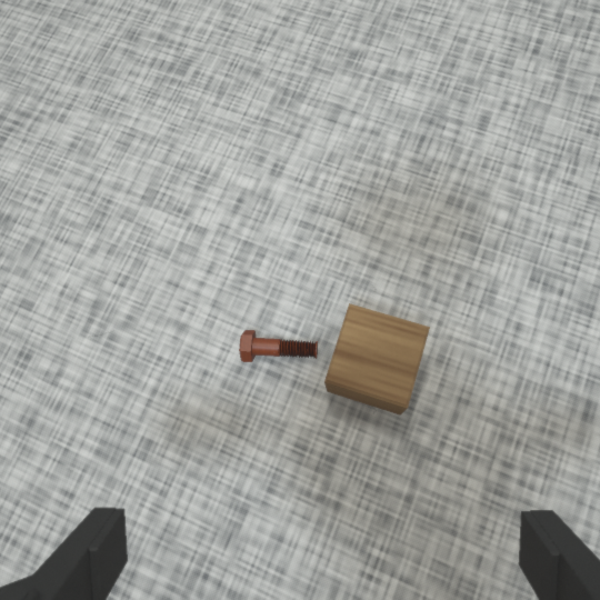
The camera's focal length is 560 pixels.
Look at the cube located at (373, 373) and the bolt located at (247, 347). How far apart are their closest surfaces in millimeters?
8
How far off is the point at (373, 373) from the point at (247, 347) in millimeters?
58
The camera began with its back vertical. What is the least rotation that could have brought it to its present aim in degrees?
73
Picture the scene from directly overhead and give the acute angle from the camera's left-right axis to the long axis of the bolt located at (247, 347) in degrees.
4
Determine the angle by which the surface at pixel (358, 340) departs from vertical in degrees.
90
